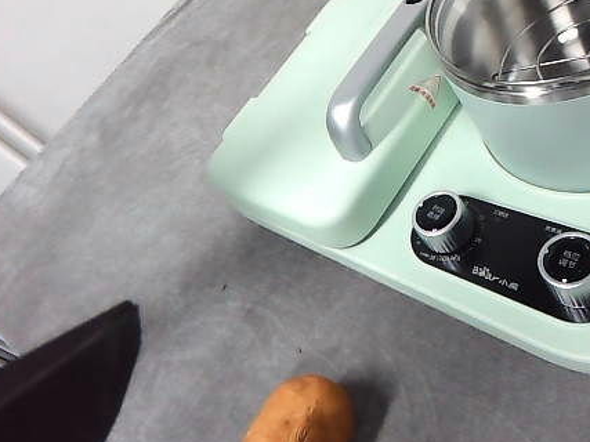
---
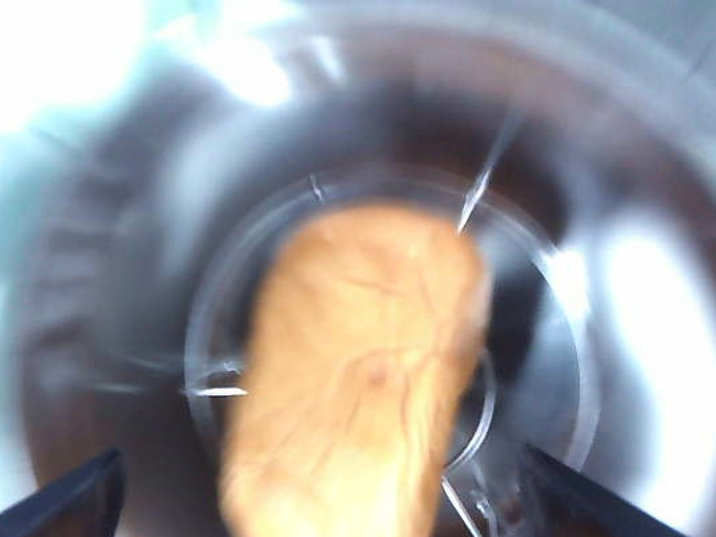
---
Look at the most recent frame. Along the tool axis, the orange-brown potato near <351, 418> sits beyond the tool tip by 1.7 cm.
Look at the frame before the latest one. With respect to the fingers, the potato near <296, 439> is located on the left.
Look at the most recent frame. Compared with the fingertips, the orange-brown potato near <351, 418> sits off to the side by 0.6 cm right.
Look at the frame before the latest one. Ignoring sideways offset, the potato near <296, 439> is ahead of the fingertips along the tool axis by 17.1 cm.
